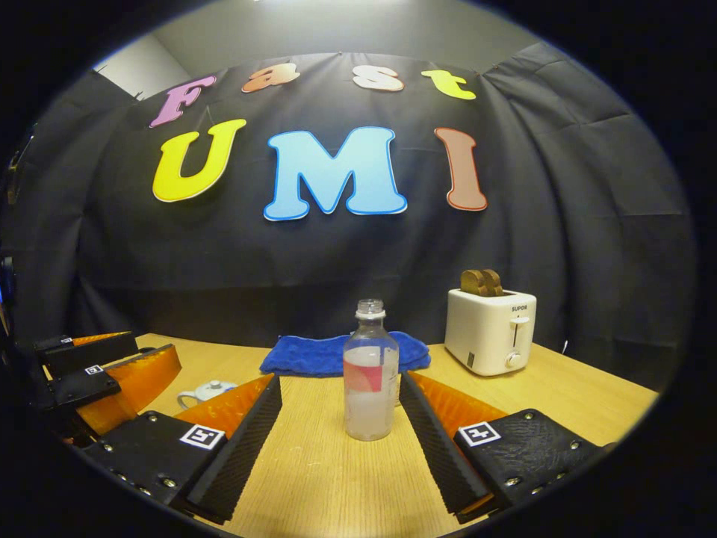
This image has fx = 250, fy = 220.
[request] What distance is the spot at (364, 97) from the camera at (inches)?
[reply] 23.0 inches
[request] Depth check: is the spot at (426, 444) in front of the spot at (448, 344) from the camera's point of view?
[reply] Yes
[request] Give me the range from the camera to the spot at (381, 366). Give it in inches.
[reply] 8.4 inches
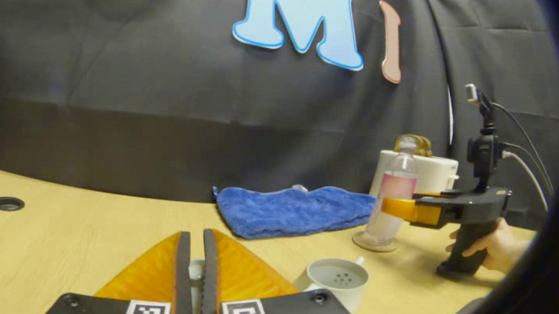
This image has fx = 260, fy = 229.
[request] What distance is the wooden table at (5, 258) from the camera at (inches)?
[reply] 4.5 inches
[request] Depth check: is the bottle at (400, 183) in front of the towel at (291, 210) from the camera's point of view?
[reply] Yes
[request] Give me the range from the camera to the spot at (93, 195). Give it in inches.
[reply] 14.3 inches
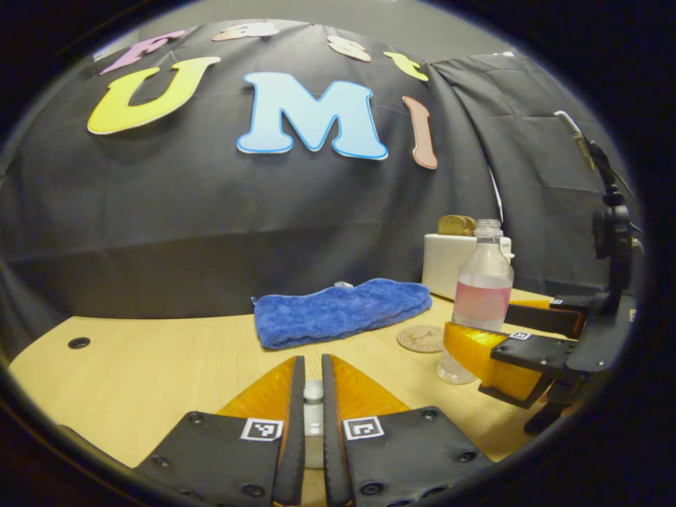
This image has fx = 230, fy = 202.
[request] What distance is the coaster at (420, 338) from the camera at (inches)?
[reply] 12.2 inches
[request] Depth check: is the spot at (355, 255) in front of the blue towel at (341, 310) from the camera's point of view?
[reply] No
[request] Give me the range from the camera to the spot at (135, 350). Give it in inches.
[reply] 8.3 inches
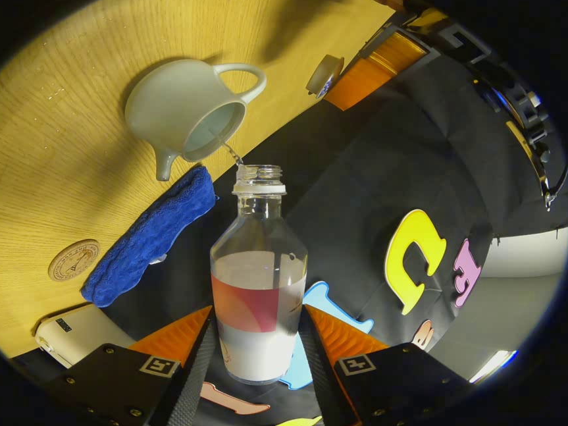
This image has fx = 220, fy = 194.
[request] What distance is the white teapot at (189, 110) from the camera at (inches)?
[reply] 3.8 inches
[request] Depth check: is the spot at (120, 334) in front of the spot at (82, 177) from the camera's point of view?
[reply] No
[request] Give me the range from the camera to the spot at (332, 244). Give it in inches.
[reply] 19.8 inches
